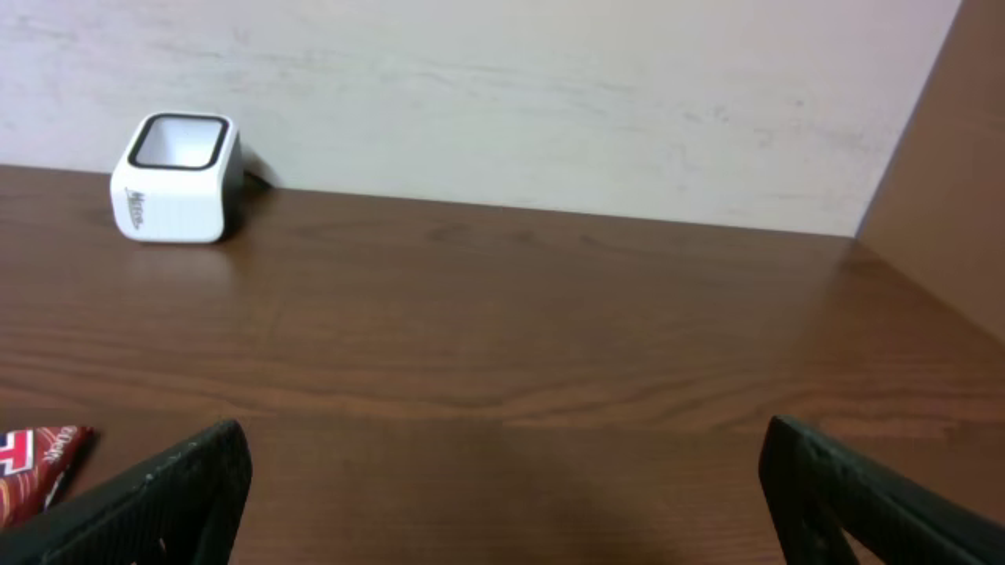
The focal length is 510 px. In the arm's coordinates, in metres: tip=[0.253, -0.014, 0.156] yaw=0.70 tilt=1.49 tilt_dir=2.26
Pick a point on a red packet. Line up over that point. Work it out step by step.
Red packet: pixel (40, 449)
Spot straight below the gripper: below the image
Offset right in the image ≈ -0.208 m
Offset up in the image ≈ 0.103 m
Image right, in the arm's axes = (cos(yaw), sin(yaw)) = (cos(0.70), sin(0.70)) = (0.765, 0.644)
Image up, in the arm's axes = (-sin(yaw), cos(yaw)) = (-0.644, 0.765)
Move = offset right * image right + offset up * image up = -0.208 * (0.765, 0.644) + 0.103 * (-0.644, 0.765) = (-0.225, -0.055) m
New position = tip + move = (0.253, -0.014) + (-0.225, -0.055) = (0.028, -0.069) m
Distance to move = sqrt((-0.225)^2 + (-0.055)^2) = 0.232 m
Lined up before moving (within 0.02 m)? 0.232 >= 0.02, so no
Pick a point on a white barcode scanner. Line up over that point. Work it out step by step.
White barcode scanner: pixel (179, 170)
Spot straight below the gripper: below the image
Offset right in the image ≈ -0.265 m
Offset up in the image ≈ 0.349 m
Image right, in the arm's axes = (cos(yaw), sin(yaw)) = (cos(0.70), sin(0.70)) = (0.765, 0.644)
Image up, in the arm's axes = (-sin(yaw), cos(yaw)) = (-0.644, 0.765)
Move = offset right * image right + offset up * image up = -0.265 * (0.765, 0.644) + 0.349 * (-0.644, 0.765) = (-0.427, 0.096) m
New position = tip + move = (0.253, -0.014) + (-0.427, 0.096) = (-0.174, 0.082) m
Distance to move = sqrt((-0.427)^2 + 0.096^2) = 0.438 m
Lined up before moving (within 0.02 m)? 0.438 >= 0.02, so no
